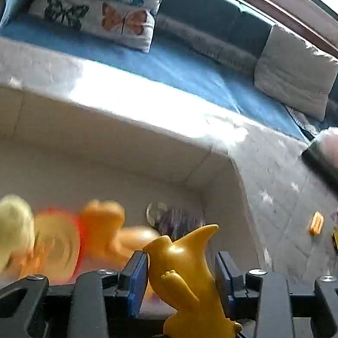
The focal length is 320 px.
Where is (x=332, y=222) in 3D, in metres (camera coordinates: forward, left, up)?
(0.525, -0.297, -0.096)

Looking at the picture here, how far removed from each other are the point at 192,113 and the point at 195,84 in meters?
0.945

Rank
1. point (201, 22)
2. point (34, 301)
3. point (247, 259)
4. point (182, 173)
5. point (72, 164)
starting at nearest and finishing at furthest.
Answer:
point (34, 301), point (247, 259), point (72, 164), point (182, 173), point (201, 22)

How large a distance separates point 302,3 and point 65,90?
2682 millimetres

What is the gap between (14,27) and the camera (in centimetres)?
106.5

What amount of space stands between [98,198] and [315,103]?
6.610 ft

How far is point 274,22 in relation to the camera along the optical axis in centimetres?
179.9

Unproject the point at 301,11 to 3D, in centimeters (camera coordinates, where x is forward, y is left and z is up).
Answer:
(240.0, -114.2, 139.1)

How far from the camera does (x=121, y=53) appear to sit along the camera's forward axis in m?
1.301

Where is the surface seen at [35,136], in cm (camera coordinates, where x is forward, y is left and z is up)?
(32.4, 14.3, 3.5)

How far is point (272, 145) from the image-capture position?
0.604m

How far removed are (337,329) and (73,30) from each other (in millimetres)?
1422

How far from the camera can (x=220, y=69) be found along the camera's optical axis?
1726 millimetres

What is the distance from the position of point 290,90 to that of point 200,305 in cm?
202.0

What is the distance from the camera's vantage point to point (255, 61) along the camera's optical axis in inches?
75.56

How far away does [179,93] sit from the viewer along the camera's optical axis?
556 millimetres

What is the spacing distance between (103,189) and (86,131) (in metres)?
0.064

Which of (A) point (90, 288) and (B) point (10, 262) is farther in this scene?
(B) point (10, 262)

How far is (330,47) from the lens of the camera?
229.7 centimetres

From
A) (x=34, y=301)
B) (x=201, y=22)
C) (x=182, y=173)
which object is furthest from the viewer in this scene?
(x=201, y=22)

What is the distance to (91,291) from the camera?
0.287ft

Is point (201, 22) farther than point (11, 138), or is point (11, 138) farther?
point (201, 22)

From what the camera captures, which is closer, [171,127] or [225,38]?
[171,127]
